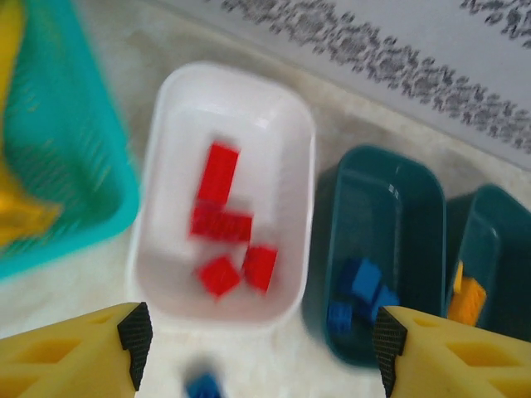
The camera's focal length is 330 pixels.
### Along the image's horizontal, which way should someone push the red lego @ (218,174) to move it toward the small blue brick @ (340,311), left or right?
A) right B) left
A

### If the image were flipped top-to-bottom, would the small blue brick @ (340,311) lie to the right or left of the red lego @ (218,174)?
A) right B) left
A

### Reading the picture upward from its lower edge, which comes last, the red lego @ (218,174) or the small blue brick @ (340,311)?
A) the red lego B) the small blue brick
A

